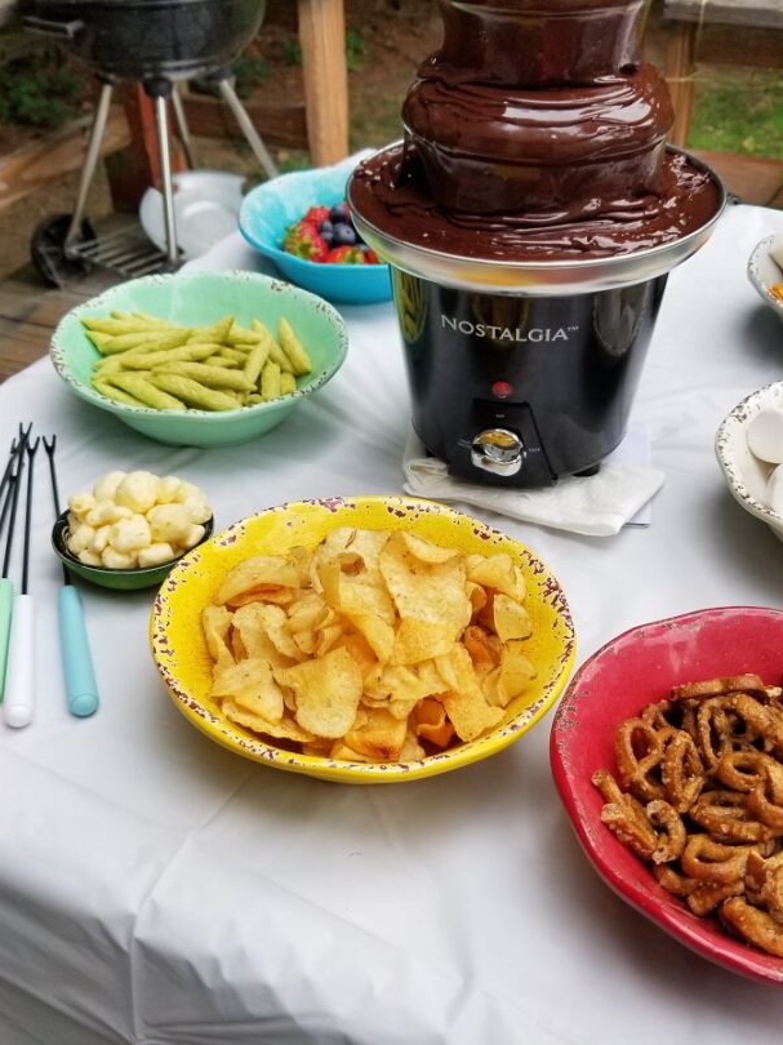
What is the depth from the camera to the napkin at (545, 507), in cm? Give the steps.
Edge pixels: (403, 488), (664, 478)
Real size across the line of sight ≈ 15.5 cm
Size in pixels = √((664 − 403)² + (488 − 478)²) = 261 px
Focal length ≈ 1050 px
Depth = focal length × real size ÷ size in pixels = 1050 × 15.5 ÷ 261 = 62.4 cm
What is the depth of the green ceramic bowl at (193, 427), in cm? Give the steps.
Edge pixels: (48, 352), (347, 352)
Real size across the line of sight ≈ 19.0 cm
Size in pixels = 347 − 48 = 299 px
Depth = focal length × real size ÷ size in pixels = 1050 × 19.0 ÷ 299 = 66.7 cm
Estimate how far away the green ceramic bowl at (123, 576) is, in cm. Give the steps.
Edge pixels: (51, 530), (211, 537)
Real size across the line of sight ≈ 8.5 cm
Size in pixels = √((211 − 51)² + (537 − 530)²) = 160 px
Depth = focal length × real size ÷ size in pixels = 1050 × 8.5 ÷ 160 = 55.8 cm
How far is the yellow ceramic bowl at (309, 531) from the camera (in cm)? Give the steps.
Edge pixels: (147, 635), (576, 635)
Real size across the line of sight ≈ 19.6 cm
Size in pixels = 576 − 147 = 429 px
Depth = focal length × real size ÷ size in pixels = 1050 × 19.6 ÷ 429 = 48.0 cm
